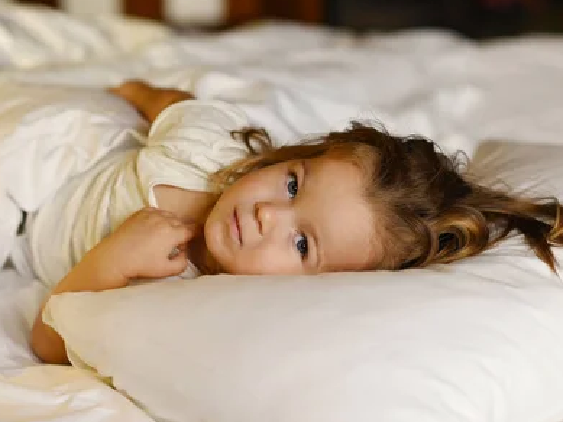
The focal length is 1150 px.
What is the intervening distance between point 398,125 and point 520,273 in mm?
526

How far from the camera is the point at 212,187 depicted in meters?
1.26

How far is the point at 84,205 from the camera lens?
1.31 metres

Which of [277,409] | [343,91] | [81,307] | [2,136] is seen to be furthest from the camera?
[343,91]

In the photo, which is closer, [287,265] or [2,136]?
[287,265]

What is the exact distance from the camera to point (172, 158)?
125cm

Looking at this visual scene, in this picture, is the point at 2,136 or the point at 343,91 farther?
the point at 343,91

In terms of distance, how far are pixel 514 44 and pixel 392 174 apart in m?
0.98

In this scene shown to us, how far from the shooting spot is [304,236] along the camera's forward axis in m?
1.13

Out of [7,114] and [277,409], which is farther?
[7,114]

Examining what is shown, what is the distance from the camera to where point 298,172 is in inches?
45.8

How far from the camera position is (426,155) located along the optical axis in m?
1.21

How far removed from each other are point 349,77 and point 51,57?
0.46 meters

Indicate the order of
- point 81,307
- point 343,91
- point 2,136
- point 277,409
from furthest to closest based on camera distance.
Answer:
point 343,91
point 2,136
point 81,307
point 277,409

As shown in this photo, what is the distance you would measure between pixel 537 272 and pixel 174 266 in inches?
14.0

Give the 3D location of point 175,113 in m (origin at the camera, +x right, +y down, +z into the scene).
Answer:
(-0.12, -0.11, 1.32)

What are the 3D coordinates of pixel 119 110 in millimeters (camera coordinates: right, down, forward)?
(-203, -126, 1429)

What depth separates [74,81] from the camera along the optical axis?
5.21 feet

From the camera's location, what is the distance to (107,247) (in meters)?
1.15

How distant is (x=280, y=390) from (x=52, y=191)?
54cm

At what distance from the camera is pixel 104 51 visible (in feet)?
6.09

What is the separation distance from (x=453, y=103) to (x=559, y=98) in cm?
21

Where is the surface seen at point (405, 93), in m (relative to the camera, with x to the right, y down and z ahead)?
(0.19, -0.18, 1.79)
